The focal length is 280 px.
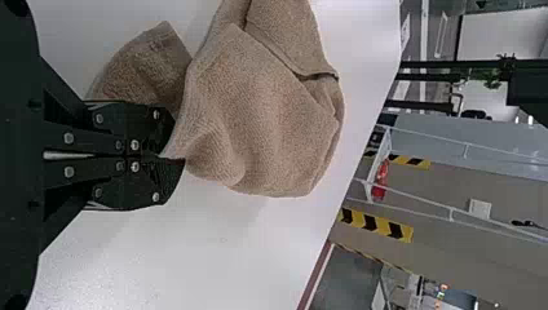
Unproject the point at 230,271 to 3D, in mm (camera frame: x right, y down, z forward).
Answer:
(-56, 140, 332)

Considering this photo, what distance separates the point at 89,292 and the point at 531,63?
2242mm

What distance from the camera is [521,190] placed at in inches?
76.54

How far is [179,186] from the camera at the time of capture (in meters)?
0.250

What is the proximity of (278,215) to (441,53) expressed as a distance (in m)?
8.091

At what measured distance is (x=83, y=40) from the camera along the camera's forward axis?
172mm

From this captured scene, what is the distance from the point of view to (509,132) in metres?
2.221

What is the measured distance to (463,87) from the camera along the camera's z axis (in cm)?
870.8

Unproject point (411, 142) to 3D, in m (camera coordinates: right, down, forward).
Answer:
(1.177, -0.098, 2.468)

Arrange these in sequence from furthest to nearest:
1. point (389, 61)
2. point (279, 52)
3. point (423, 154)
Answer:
point (423, 154) > point (389, 61) > point (279, 52)

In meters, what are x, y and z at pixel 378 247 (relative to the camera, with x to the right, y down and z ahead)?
(0.866, 0.813, 2.426)

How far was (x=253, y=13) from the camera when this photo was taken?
258mm

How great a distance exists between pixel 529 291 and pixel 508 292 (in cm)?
17.5

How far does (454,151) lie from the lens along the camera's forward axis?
2.267 metres

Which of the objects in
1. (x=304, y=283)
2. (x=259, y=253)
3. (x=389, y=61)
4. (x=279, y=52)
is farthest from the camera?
(x=389, y=61)

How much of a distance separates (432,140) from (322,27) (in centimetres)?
234.8

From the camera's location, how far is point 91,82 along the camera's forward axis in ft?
0.586

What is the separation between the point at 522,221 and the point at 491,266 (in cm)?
37.3

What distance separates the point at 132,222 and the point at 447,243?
2177 millimetres

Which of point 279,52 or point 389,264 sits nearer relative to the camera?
point 279,52

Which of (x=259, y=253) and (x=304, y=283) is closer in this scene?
(x=259, y=253)

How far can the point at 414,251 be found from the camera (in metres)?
2.128

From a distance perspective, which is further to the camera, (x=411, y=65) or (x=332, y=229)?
(x=332, y=229)
